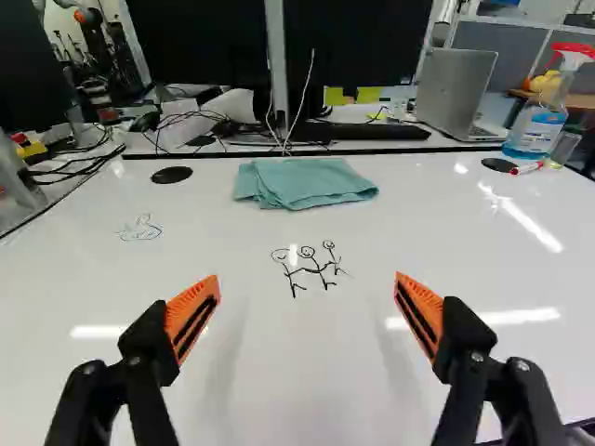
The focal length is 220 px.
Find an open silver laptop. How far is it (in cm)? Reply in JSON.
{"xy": [457, 93], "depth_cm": 66.4}
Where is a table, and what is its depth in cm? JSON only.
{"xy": [85, 269], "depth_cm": 30.2}
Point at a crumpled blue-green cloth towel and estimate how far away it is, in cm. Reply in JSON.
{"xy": [306, 182], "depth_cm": 45.8}
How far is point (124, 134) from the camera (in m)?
0.626
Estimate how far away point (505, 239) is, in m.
0.353
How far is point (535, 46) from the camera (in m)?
1.729
